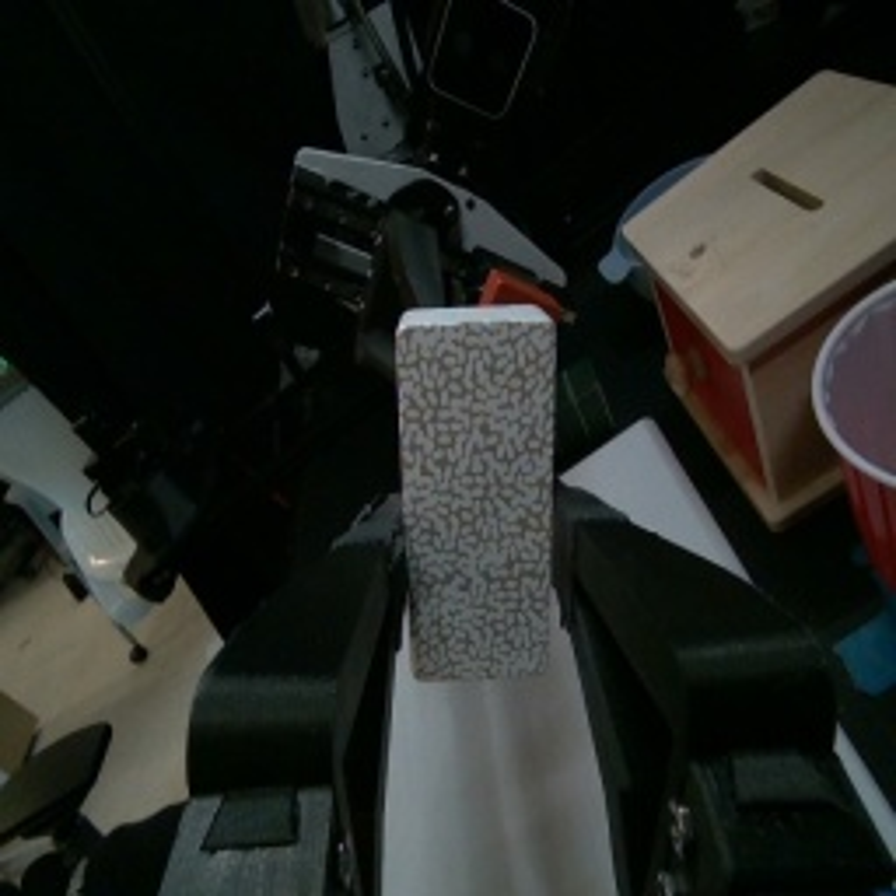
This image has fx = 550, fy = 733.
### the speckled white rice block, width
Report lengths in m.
0.034

